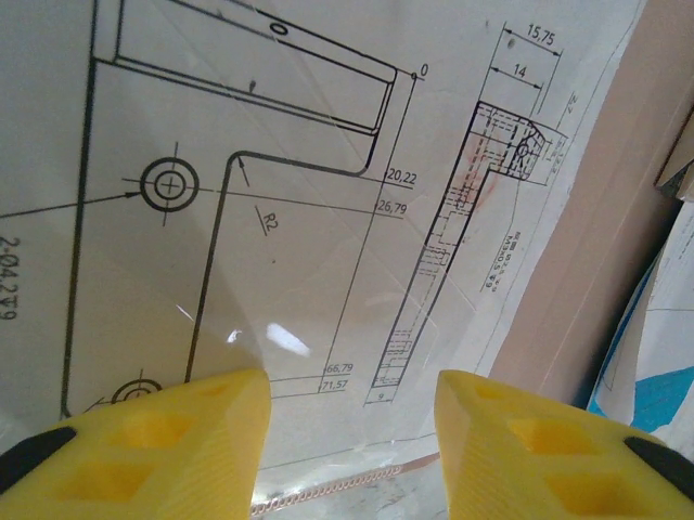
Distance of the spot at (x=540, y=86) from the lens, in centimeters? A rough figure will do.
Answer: 10 centimeters.
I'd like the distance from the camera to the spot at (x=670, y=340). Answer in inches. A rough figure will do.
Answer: 9 inches.
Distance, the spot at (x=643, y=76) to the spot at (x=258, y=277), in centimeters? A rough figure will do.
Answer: 12 centimeters.
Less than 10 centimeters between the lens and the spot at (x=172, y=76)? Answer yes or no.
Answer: Yes.
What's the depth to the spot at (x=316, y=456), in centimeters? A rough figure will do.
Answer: 11 centimeters.
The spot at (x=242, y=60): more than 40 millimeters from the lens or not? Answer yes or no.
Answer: Yes.
